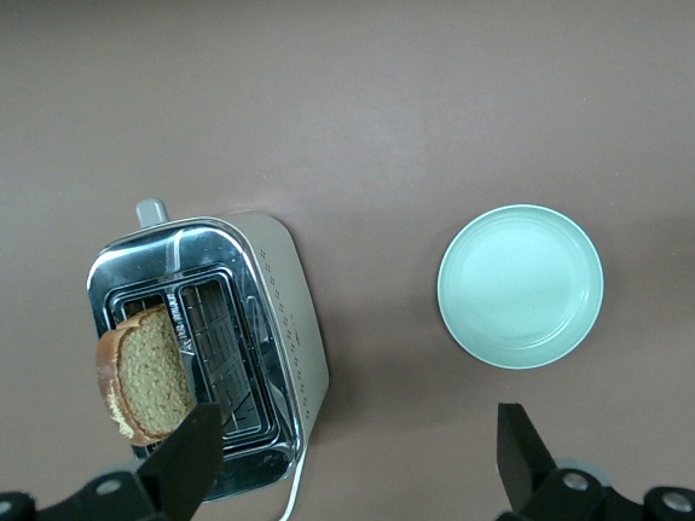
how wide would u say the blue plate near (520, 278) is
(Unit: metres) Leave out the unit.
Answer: 0.198
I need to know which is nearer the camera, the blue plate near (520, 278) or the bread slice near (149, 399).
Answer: bread slice
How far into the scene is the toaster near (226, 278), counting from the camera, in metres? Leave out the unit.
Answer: 0.397
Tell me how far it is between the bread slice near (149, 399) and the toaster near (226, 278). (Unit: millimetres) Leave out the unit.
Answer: 115
